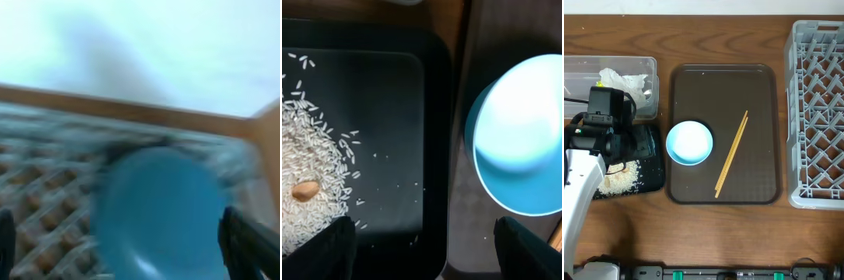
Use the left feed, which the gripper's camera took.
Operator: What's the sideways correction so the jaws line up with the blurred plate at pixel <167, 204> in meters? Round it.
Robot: right 0.07 metres
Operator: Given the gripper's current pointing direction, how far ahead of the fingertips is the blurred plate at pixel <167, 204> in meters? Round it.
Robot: 0.20 metres
